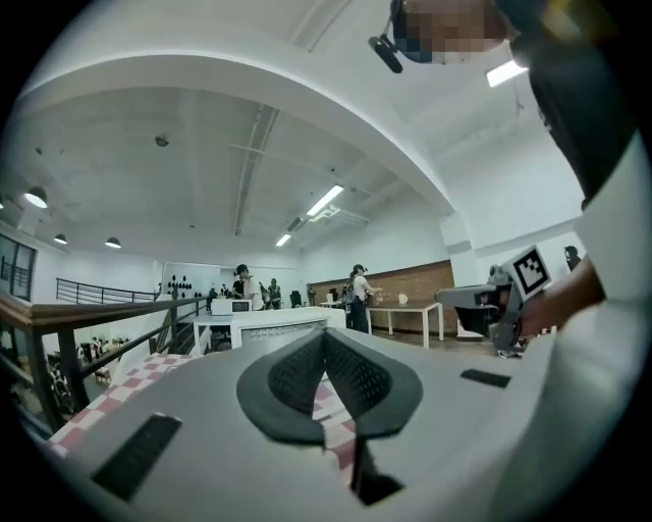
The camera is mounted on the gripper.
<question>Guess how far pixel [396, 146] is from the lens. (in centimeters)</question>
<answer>I'd estimate 100.8 cm.</answer>
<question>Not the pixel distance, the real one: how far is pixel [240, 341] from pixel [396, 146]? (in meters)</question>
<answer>Roughly 1.553 m in a straight line.</answer>
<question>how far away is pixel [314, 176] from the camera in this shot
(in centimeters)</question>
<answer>Estimated at 308.6 cm.</answer>
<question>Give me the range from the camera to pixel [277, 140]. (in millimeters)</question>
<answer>I'd say 2129 mm.</answer>
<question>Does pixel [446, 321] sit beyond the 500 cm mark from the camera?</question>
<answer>no</answer>
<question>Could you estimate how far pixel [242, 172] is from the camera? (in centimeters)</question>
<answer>Roughly 258.4 cm.</answer>
